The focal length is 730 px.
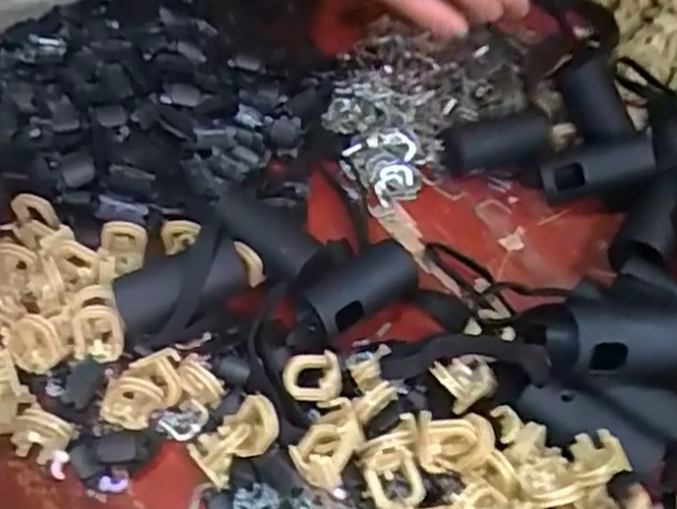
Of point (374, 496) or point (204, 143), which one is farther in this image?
point (204, 143)

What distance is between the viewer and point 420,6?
379 mm

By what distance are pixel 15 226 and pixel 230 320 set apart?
13.0cm

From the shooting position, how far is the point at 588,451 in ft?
1.005

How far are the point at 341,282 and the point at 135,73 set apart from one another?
0.597 ft

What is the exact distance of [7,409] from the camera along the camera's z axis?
1.050 ft

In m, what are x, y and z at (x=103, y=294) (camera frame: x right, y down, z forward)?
(-0.112, 0.019, 0.345)

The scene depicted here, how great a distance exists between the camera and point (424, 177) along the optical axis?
1.435 ft

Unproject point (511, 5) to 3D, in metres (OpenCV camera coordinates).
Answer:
(0.096, -0.138, 0.403)

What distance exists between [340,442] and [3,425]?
0.484 feet

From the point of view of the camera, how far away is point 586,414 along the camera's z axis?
0.316 m

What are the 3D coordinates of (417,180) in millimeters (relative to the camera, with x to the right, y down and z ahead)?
(47, -44, 434)

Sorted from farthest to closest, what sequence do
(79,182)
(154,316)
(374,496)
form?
(79,182), (154,316), (374,496)

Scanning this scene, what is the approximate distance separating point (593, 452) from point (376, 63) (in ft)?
0.958

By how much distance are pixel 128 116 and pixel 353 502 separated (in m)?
0.243

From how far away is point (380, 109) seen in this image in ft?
1.497

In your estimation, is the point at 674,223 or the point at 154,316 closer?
the point at 154,316

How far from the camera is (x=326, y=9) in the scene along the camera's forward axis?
533 millimetres

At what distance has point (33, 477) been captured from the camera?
1.024 ft

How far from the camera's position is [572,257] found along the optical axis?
41.6cm

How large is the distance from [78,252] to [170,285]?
5.8 cm

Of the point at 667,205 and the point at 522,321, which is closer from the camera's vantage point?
the point at 522,321

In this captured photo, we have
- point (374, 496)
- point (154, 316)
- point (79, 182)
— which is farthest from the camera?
point (79, 182)
